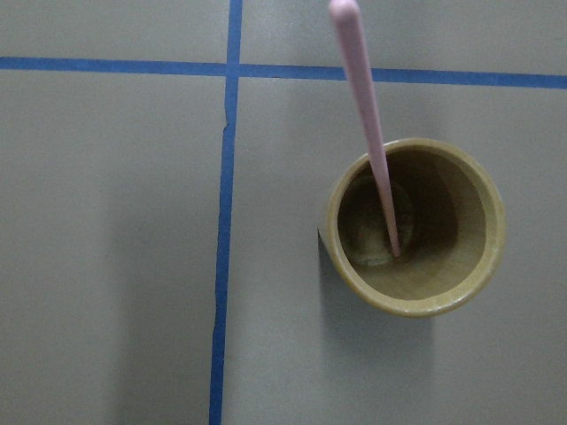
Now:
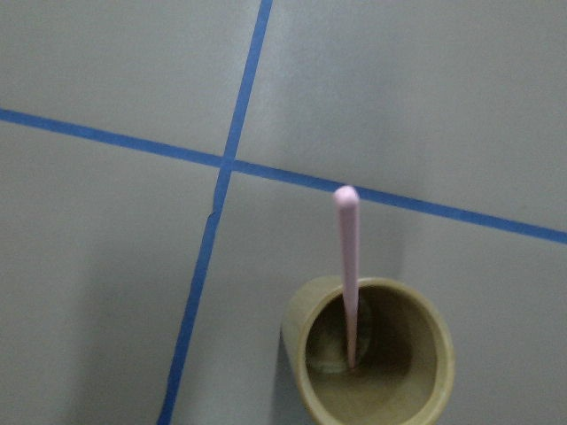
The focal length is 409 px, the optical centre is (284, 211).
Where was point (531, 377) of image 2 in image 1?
out of view
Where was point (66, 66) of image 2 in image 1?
out of view
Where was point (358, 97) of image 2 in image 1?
out of view
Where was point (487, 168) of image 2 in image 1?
out of view
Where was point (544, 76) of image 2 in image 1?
out of view
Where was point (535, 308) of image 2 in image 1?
out of view
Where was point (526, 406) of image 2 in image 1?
out of view
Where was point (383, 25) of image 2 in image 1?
out of view
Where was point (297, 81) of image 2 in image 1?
out of view
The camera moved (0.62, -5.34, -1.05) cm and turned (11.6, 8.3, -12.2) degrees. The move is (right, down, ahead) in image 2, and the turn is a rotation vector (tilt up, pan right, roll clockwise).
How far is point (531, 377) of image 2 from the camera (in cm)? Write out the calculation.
In image 1: out of view, so can't triangulate
Estimated depth ≈ 34.9 cm
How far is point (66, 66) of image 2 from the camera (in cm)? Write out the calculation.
In image 1: out of view, so can't triangulate
Estimated depth ≈ 34.4 cm
